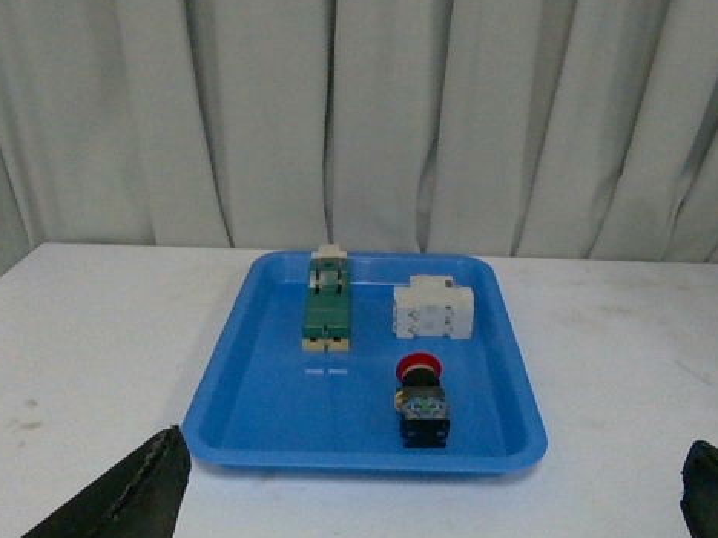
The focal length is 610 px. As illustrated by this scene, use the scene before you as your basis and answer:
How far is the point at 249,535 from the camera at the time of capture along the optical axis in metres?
0.39

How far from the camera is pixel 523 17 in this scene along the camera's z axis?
59.9 cm

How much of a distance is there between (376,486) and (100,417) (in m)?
0.23

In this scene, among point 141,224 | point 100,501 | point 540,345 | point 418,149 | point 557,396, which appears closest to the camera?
point 100,501

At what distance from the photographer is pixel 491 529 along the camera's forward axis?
39.5 cm

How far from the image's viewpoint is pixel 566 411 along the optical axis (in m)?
0.50

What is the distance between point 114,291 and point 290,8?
34.8 centimetres

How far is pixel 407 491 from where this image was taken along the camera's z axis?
42.4cm

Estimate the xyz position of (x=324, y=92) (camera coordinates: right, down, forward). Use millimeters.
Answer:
(-36, -184, 654)

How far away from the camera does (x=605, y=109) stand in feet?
2.13

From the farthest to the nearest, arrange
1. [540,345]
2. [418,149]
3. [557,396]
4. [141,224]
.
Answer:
1. [141,224]
2. [418,149]
3. [540,345]
4. [557,396]

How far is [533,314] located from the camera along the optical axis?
0.64 metres

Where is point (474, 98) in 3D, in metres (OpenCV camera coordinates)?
(0.120, -0.175, 0.641)

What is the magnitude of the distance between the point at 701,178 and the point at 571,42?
0.22 metres

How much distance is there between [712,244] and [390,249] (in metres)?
0.39

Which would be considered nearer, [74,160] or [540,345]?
[540,345]

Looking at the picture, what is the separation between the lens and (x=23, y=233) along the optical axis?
75.9 cm

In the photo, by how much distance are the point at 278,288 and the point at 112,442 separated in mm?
252

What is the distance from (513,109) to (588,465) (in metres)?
0.37

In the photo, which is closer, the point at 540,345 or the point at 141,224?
the point at 540,345

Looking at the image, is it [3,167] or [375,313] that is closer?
[375,313]

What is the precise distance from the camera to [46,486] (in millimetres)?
428

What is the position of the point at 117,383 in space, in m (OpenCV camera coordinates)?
(-0.211, 0.101, 0.534)
